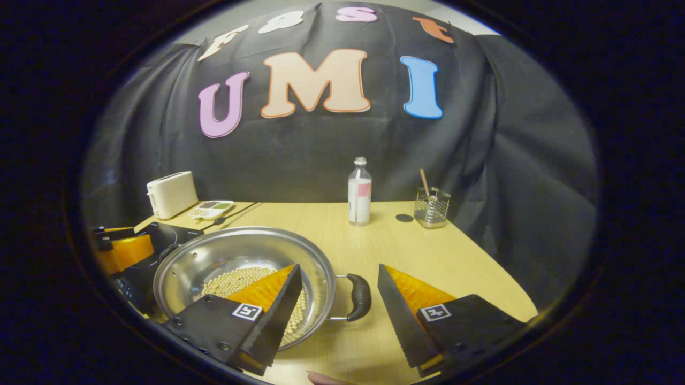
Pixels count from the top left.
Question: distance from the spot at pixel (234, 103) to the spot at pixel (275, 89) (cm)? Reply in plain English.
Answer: I get 18.2 centimetres.

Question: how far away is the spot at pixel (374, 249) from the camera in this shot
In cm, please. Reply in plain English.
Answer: I'd say 35.9 centimetres.

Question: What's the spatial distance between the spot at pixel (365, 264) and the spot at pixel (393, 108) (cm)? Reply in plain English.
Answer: Approximately 53.4 centimetres.

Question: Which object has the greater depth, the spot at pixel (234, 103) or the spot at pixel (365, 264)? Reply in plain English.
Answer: Looks like the spot at pixel (234, 103).

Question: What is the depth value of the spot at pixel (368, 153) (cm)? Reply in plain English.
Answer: 56.0 centimetres.

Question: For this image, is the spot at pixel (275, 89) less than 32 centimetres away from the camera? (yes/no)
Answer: No

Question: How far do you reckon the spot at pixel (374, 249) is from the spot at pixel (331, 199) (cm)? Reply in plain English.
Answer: Straight line: 31.8 centimetres.

